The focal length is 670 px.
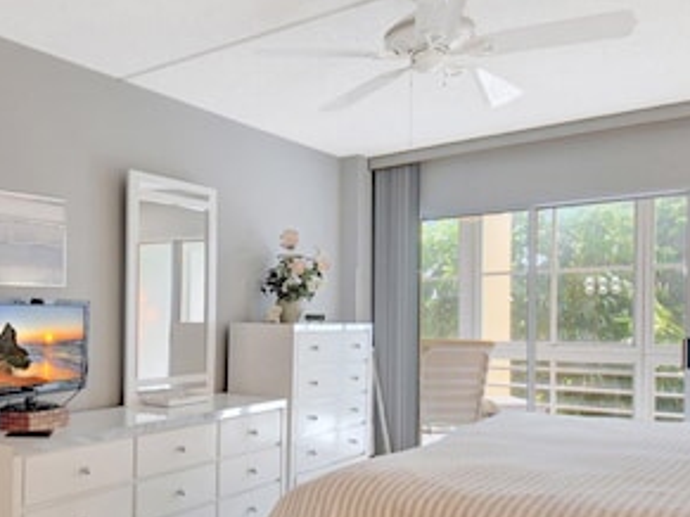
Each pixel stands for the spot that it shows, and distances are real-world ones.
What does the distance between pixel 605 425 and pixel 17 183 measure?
2.85 metres

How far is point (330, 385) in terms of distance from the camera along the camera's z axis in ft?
14.2

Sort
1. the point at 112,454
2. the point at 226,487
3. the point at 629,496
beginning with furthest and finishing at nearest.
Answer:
the point at 226,487 → the point at 112,454 → the point at 629,496

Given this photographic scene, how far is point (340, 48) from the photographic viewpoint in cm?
327

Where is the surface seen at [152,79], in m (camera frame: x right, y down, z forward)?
(-1.06, -0.96, 3.58)

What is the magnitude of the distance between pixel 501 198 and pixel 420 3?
9.44 feet

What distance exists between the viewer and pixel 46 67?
3.12 meters

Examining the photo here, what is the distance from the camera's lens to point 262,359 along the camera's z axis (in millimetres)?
4045

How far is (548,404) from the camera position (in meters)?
5.21

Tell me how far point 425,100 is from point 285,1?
1.54 metres

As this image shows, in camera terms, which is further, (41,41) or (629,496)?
(41,41)

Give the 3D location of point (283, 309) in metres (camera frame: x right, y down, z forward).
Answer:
(-0.43, 0.34, 4.35)

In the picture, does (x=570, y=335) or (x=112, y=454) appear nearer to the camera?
(x=112, y=454)

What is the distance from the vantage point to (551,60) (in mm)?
3636

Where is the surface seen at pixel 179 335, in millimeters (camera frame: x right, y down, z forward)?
(-985, 454, 3800)

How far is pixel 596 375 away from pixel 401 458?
10.3 feet

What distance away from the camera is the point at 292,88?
3845 mm

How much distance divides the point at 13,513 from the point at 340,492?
1215 millimetres

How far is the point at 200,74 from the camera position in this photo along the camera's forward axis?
140 inches

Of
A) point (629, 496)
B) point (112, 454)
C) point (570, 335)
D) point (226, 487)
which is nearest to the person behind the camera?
point (629, 496)

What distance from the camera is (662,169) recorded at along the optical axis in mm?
4727

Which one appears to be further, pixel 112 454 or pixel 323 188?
pixel 323 188

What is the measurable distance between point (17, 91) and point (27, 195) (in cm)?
48
